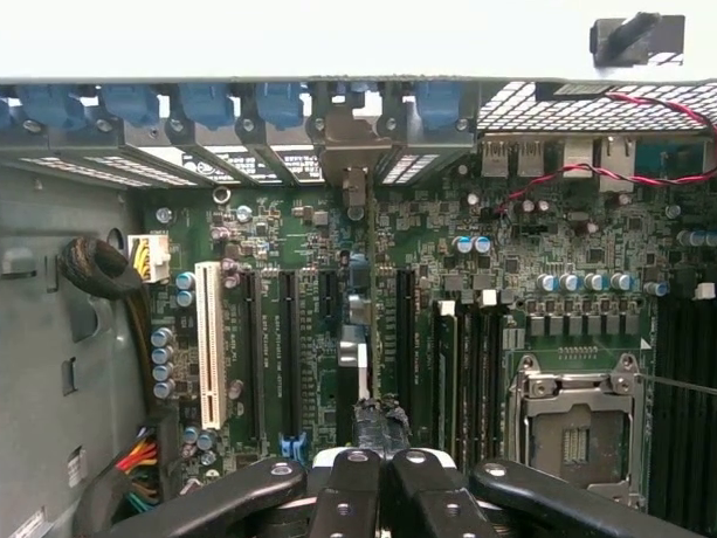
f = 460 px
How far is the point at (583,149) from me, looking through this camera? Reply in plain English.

The distance from the camera to the point at (583,149) is 21.6 cm.

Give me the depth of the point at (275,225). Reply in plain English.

The estimated depth of the point at (275,225) from the camera is 24.2 cm.

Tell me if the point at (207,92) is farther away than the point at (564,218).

nope

